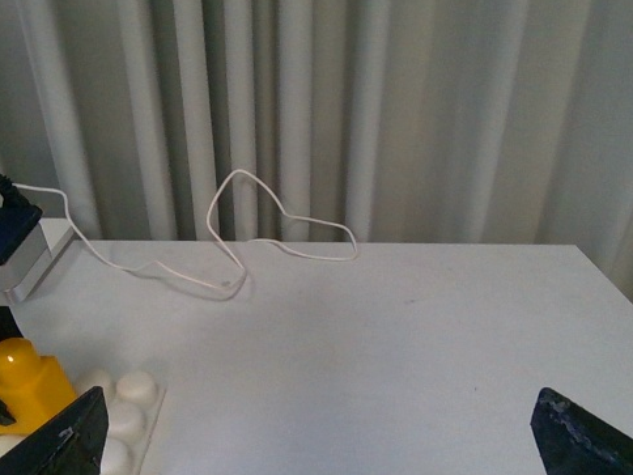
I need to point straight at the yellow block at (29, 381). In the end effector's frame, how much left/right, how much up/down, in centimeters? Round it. Shift 14 centimeters to the left and 12 centimeters down.
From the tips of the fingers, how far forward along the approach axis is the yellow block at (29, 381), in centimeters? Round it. Approximately 15 centimeters.
